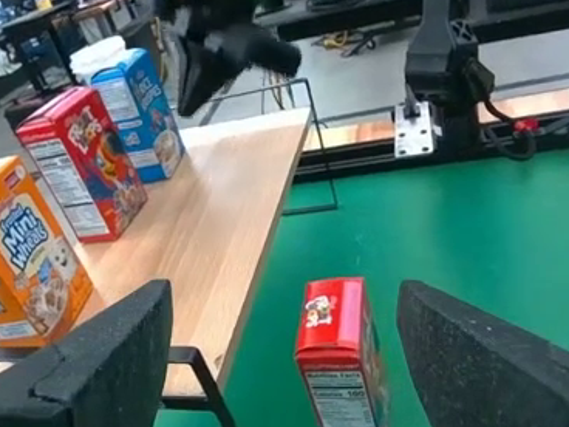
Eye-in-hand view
What is the distance between the camera and point (x=339, y=280)? Round it. Tell me briefly.
I'd say 14 in.
depth from camera for point (x=442, y=268)
Round it. Tell me briefly.
That's 21 in.
distance from camera to point (x=374, y=155)? Round it. Tell me briefly.
Roughly 29 in.
Okay, point (x=546, y=82) versus point (x=22, y=112): which one's closer to the camera? Tell me briefly.
Point (x=546, y=82) is nearer the lens.
